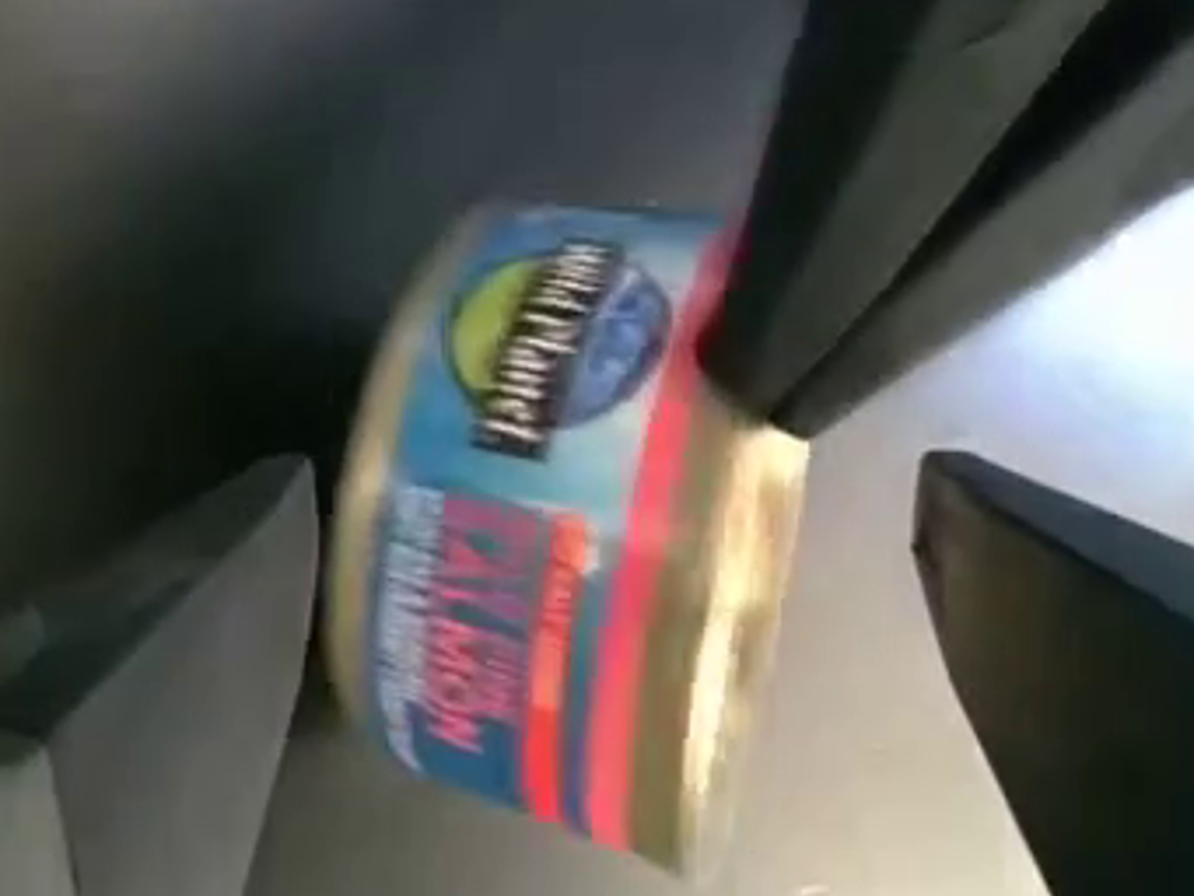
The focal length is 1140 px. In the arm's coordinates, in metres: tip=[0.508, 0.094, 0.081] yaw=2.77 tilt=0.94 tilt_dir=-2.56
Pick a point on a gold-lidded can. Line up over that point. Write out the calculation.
Gold-lidded can: pixel (565, 491)
Going straight down, the gripper lands at: (564, 516)
Error right in the image ≈ 0.001 m
Error up in the image ≈ 0.004 m
Image right, in the arm's axes = (cos(yaw), sin(yaw)) = (cos(2.77), sin(2.77)) = (-0.932, 0.363)
Image up, in the arm's axes = (-sin(yaw), cos(yaw)) = (-0.363, -0.932)
Move = error right × image right + error up × image up = 0.001 × (-0.932, 0.363) + 0.004 × (-0.363, -0.932) = (-0.002, -0.003) m
Goal = tip + move = (0.508, 0.094) + (-0.002, -0.003) = (0.506, 0.091) m
Distance to move = √((-0.002)² + (-0.003)²) = 0.004 m
Lined up to begin with (within 0.02 m)? 0.004 < 0.02, so yes
